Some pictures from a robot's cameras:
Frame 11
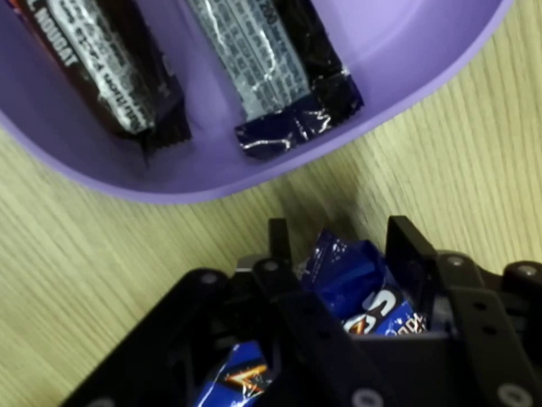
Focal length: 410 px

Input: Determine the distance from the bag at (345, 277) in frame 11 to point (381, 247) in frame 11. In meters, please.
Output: 0.054 m or so.
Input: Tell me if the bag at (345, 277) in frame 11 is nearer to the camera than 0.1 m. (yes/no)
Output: No.
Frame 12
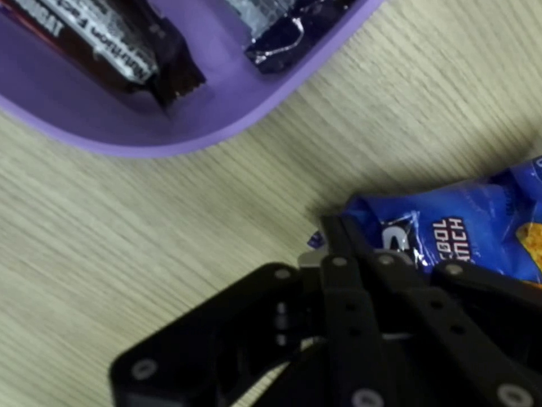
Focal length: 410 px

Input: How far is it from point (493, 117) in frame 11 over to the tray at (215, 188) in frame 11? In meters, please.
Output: Approximately 0.131 m.
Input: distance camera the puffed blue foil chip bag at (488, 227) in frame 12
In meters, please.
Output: Maybe 0.160 m.
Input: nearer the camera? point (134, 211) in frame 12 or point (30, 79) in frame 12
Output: Should be point (30, 79) in frame 12.
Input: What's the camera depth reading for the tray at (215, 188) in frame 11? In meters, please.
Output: The tray at (215, 188) in frame 11 sits about 0.139 m away.
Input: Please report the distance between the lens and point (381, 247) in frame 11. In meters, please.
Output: About 0.207 m.
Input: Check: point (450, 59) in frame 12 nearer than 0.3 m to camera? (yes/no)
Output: Yes.
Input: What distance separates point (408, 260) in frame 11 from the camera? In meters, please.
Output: It's 0.149 m away.
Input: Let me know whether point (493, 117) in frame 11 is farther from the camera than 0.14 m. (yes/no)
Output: Yes.
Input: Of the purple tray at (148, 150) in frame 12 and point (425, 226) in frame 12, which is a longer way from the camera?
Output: Point (425, 226) in frame 12 lies farther out.
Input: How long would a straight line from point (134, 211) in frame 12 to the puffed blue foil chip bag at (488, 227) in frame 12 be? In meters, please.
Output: 0.142 m or so.
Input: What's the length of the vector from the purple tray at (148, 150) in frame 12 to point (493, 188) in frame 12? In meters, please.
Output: Roughly 0.135 m in a straight line.
